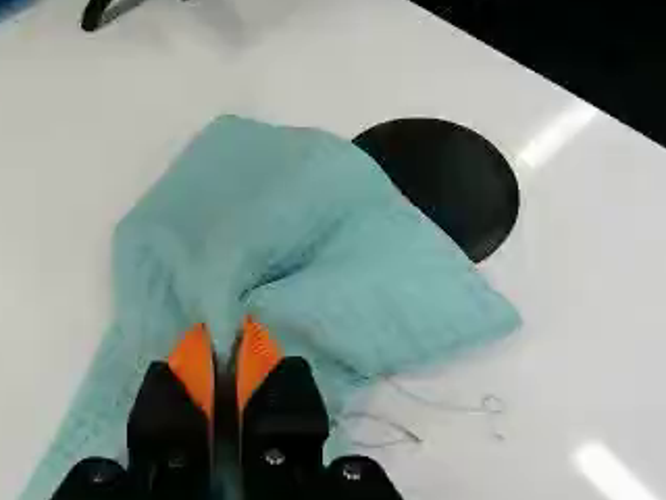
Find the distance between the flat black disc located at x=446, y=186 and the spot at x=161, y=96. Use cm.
17.1 cm
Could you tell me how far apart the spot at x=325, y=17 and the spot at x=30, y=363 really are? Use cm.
26.3 cm
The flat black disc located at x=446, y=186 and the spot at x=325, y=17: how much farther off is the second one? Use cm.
5.4 cm
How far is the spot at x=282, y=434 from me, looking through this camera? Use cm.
13.2 cm
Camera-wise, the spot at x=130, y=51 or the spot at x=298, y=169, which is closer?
The spot at x=298, y=169
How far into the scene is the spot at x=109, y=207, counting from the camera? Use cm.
25.5 cm
